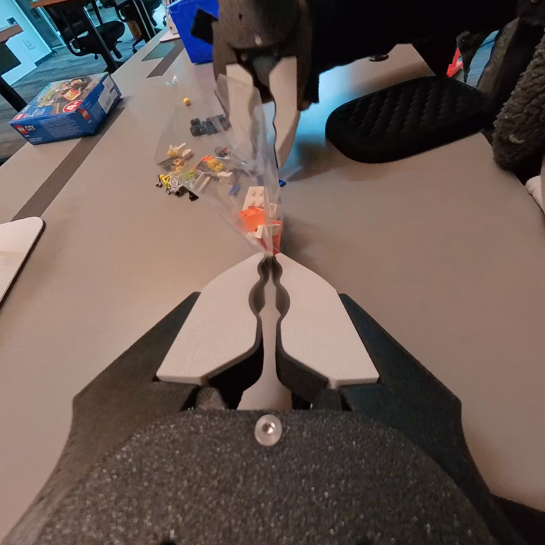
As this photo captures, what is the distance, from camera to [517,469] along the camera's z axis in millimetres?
119

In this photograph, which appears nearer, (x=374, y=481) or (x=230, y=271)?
(x=374, y=481)

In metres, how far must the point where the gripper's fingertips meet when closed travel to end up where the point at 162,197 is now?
0.225

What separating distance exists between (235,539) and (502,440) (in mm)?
168

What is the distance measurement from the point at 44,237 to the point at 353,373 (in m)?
0.389

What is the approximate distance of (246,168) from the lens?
0.087 meters

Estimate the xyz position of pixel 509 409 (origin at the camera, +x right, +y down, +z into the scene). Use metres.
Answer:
(0.137, 0.079, 0.132)

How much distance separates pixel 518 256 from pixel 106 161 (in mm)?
528

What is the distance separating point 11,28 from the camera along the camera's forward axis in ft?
4.333

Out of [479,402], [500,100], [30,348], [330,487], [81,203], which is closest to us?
[330,487]

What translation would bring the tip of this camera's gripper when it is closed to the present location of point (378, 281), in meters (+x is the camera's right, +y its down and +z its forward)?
(0.088, 0.017, 0.044)

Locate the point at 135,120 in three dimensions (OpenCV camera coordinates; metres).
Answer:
(-0.264, -0.293, 0.441)

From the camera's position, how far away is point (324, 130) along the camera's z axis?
31.7cm

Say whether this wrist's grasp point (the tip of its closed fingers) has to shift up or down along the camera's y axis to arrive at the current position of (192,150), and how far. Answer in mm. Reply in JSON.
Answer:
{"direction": "up", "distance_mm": 42}

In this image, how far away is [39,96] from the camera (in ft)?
1.487

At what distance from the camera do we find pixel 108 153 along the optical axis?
1.256ft

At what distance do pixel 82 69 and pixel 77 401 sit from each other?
5.266 meters

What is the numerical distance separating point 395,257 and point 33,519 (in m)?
0.222

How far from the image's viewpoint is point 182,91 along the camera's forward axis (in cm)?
48.1

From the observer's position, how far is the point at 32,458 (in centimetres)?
15.7

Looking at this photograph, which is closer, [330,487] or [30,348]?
[330,487]

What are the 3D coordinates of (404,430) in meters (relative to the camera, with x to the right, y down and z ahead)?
(0.030, 0.037, 0.053)

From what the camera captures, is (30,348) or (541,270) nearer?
(541,270)

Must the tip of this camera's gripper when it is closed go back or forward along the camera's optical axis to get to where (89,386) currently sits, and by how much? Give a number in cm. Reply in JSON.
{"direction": "forward", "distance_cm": 2.3}

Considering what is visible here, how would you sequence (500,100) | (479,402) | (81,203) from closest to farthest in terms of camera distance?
(479,402) < (500,100) < (81,203)

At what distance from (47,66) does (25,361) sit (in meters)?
6.262

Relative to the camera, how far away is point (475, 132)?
0.866 feet
